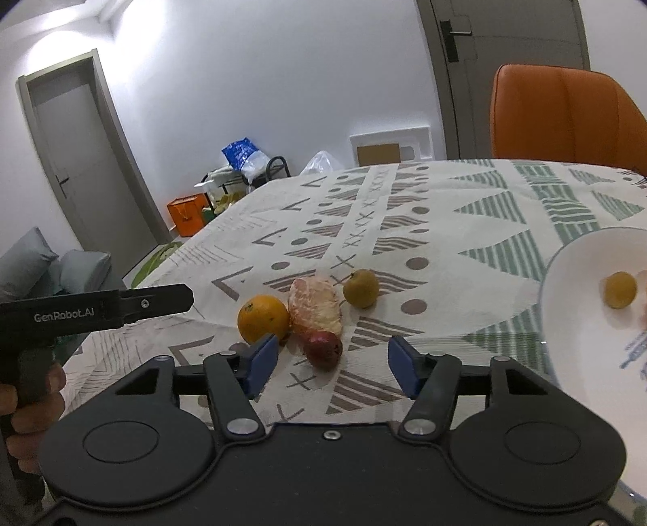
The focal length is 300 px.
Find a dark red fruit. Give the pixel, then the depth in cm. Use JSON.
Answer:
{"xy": [323, 349], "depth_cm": 17.9}

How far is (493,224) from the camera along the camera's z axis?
0.260m

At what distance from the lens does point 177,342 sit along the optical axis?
24.2 cm

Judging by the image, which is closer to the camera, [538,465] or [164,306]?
[538,465]

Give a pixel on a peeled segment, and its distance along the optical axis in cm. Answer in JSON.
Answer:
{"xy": [316, 306], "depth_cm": 21.9}

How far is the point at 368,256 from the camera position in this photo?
0.262 metres

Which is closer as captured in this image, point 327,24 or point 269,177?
point 327,24

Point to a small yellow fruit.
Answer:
(620, 290)

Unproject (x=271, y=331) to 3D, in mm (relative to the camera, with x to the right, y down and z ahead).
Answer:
(-41, 44, 203)

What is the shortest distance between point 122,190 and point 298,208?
2.599 meters

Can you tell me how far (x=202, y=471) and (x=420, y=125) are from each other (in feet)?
5.604

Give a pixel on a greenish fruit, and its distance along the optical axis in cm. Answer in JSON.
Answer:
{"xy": [361, 289], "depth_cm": 21.6}

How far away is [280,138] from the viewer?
1795 mm

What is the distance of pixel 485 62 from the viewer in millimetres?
1111

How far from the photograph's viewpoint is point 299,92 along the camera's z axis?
5.130 feet

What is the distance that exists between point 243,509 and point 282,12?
1942 millimetres

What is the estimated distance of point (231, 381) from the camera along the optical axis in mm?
75

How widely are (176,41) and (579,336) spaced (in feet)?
8.170

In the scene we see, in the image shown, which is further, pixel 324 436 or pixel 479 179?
pixel 479 179

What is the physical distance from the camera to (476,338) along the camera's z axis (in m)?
0.171

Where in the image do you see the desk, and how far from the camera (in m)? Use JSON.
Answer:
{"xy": [445, 225], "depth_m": 0.277}

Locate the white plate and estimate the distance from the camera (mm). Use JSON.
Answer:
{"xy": [574, 323], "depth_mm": 134}

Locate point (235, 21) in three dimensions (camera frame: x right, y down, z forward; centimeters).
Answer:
(-60.1, -152.0, 133.7)
